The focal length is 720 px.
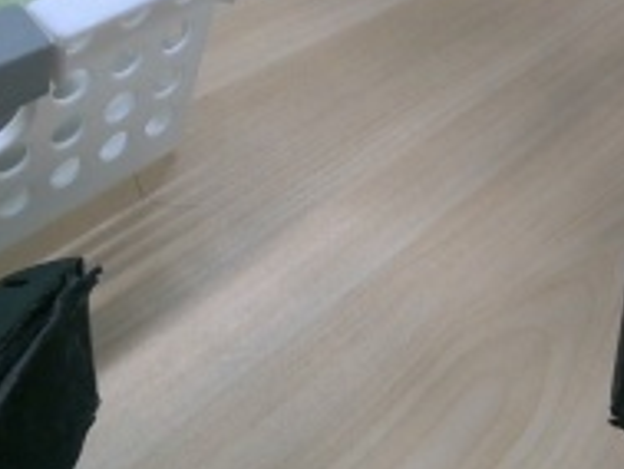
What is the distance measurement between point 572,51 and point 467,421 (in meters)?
0.188

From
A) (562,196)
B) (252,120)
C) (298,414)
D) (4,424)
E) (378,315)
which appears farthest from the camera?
(562,196)

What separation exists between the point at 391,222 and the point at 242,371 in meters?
0.071

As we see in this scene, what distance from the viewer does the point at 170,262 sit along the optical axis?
0.195 m

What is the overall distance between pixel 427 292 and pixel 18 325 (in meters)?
0.154

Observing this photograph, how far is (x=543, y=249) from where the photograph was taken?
0.779 feet

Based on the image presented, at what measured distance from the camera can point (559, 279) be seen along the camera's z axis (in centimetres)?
23.2

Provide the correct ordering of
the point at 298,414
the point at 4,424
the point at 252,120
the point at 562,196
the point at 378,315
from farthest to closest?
the point at 562,196 > the point at 252,120 > the point at 378,315 > the point at 298,414 > the point at 4,424

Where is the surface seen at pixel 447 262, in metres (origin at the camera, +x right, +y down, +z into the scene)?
(0.042, 0.009, 0.223)

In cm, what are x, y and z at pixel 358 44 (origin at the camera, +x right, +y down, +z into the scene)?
(1.7, -7.2, 27.2)

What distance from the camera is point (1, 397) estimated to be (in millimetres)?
66

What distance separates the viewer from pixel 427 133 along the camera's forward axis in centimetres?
25.4

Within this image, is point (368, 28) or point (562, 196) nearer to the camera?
point (562, 196)

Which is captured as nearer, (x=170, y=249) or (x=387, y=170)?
(x=170, y=249)

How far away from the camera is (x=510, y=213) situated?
24.3cm

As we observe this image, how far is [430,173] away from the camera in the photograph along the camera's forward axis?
243mm

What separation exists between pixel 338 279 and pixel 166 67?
76mm

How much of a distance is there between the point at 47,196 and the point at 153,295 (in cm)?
3.7

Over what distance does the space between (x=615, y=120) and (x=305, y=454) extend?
0.196 meters

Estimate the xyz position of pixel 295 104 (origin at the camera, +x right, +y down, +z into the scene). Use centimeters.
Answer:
(-0.6, -4.4, 24.5)

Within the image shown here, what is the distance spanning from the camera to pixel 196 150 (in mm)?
221

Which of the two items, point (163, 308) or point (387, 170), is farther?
point (387, 170)

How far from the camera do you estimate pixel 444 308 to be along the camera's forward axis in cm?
21.2
